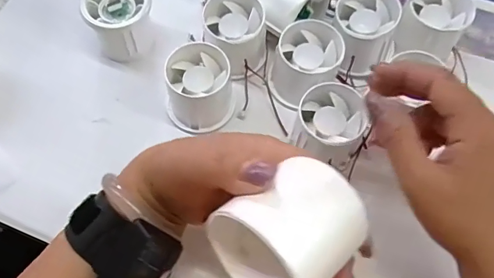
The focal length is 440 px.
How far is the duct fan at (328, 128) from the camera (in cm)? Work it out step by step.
Edges: (347, 84), (316, 158)
Actual span ≈ 6.3 cm
Span in the image = √((347 − 316)² + (158 − 84)²) = 80 px
Distance = focal length × actual span ÷ span in the image = 440 × 6.3 ÷ 80 = 34.6 cm
